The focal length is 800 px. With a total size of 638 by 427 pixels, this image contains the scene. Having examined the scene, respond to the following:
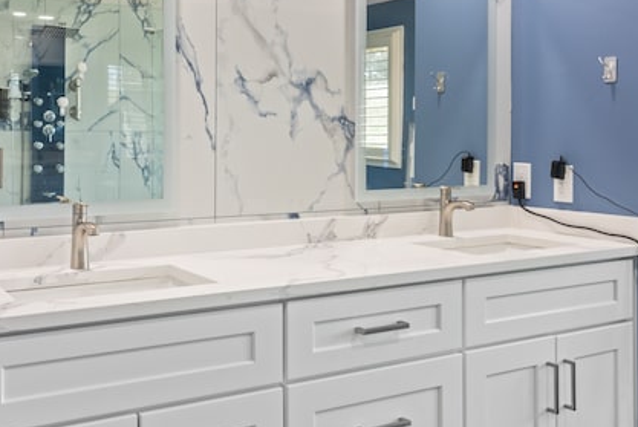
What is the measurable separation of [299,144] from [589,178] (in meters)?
1.01

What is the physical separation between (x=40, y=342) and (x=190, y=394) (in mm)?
351

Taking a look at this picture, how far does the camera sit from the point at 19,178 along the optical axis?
2.11 meters

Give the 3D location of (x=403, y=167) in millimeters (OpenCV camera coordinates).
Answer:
(293, -161, 2801)

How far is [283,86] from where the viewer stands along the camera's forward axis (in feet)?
8.36

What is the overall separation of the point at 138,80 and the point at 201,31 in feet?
0.85

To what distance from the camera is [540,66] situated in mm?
2938

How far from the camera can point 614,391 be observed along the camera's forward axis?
101 inches

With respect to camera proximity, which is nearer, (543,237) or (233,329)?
(233,329)

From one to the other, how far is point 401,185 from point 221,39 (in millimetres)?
830

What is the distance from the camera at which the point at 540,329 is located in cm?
237

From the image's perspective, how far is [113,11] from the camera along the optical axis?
2.21 m

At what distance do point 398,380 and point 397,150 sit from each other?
958 mm

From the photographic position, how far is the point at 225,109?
2.44 metres

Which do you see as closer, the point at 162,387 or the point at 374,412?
the point at 162,387

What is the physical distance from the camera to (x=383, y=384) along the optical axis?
204cm

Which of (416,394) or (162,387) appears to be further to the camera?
(416,394)

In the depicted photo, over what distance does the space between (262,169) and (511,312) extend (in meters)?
0.87

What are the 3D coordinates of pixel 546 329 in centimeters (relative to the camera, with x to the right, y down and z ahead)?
(66, 34, 238)

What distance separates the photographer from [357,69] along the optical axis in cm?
267

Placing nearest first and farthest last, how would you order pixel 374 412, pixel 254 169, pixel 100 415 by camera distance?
1. pixel 100 415
2. pixel 374 412
3. pixel 254 169

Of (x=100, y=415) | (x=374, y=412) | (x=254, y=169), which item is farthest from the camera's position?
(x=254, y=169)

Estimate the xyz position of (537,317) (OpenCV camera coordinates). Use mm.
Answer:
(633, 300, 2359)
